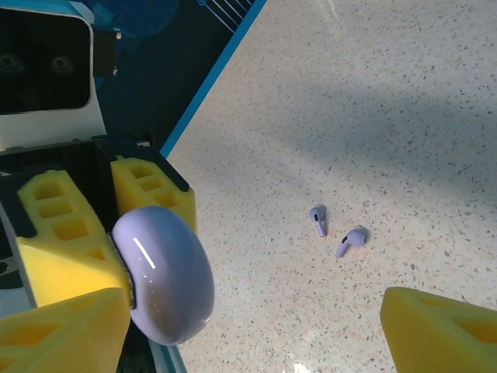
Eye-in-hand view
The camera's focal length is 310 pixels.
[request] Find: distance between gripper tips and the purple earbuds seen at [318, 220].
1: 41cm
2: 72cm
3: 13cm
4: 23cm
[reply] 4
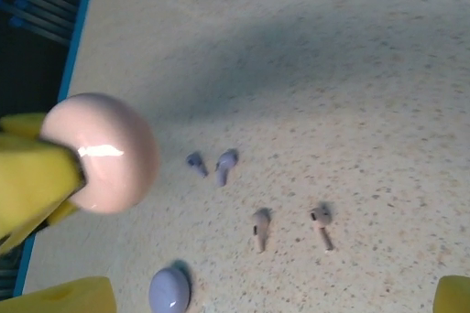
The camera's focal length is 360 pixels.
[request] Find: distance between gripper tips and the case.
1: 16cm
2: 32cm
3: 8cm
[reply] 3
